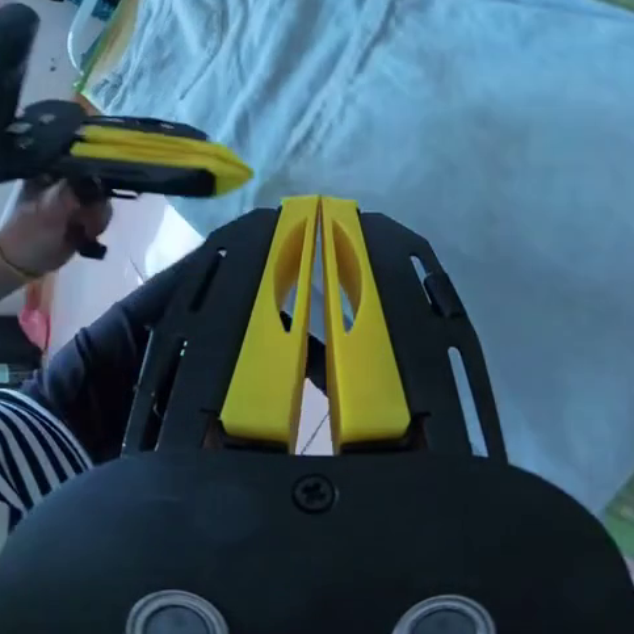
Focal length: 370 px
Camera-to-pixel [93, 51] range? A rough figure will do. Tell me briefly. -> I'd estimate 79 cm.
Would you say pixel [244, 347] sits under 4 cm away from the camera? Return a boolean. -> false
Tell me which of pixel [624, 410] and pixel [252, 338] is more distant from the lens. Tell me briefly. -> Pixel [624, 410] is more distant.
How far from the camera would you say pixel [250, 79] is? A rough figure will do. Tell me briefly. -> About 35 cm.
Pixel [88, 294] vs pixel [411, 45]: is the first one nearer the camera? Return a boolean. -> false
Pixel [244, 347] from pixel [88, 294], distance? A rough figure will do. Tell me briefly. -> Around 307 cm.
